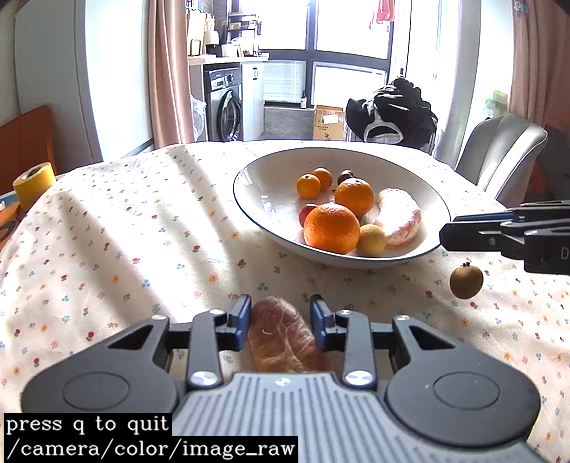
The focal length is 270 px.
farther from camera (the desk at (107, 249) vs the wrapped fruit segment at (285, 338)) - The desk
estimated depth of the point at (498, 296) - 17.8 centimeters
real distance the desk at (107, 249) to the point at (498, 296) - 35.7 centimeters
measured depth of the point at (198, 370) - 6.2 centimeters
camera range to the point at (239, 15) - 195.8 centimeters
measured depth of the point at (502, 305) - 17.0 centimeters
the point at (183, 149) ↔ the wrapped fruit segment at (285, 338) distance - 36.3 centimeters
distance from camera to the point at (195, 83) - 127.7 centimeters
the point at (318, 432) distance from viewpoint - 4.1 centimeters
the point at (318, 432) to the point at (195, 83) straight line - 162.2 centimeters
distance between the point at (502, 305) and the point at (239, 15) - 299.7 centimeters
